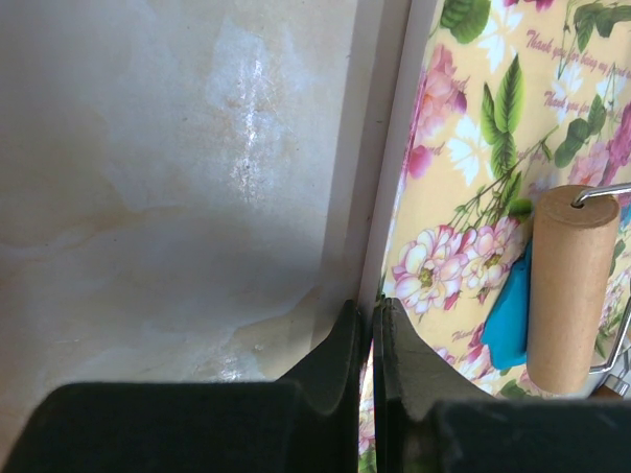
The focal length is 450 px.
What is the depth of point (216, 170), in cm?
10.3
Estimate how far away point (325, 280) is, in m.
0.140
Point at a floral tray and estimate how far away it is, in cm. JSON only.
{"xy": [581, 93], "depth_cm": 17.8}
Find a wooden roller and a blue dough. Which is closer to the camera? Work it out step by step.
Wooden roller: pixel (575, 232), depth ≈ 16.9 cm
Blue dough: pixel (505, 338), depth ≈ 22.2 cm
Depths: 16.9 < 22.2
Answer: wooden roller
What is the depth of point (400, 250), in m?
0.151
